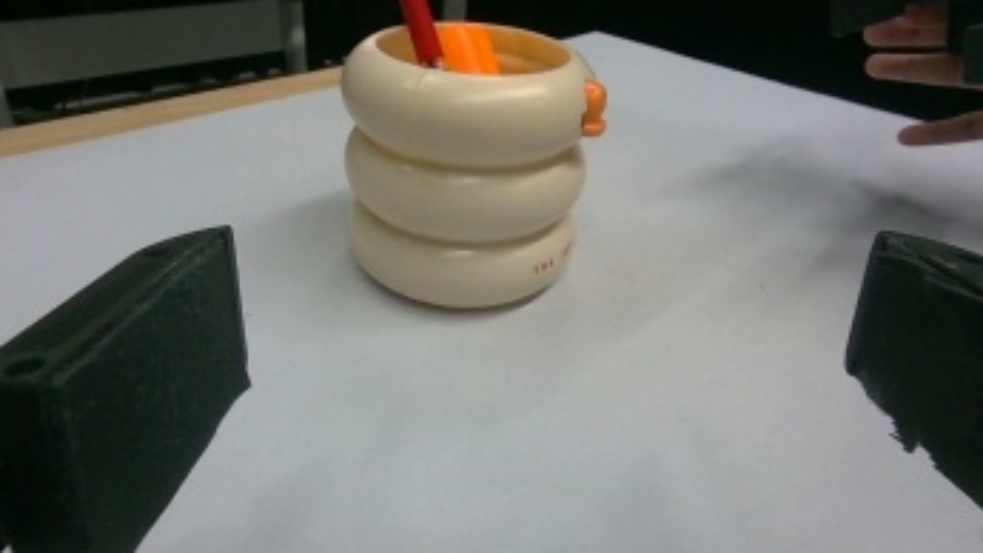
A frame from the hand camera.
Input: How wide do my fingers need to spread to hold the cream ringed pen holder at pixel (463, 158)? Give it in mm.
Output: I'd say 95 mm.
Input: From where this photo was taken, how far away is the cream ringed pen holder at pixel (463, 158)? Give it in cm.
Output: Looks like 22.3 cm.
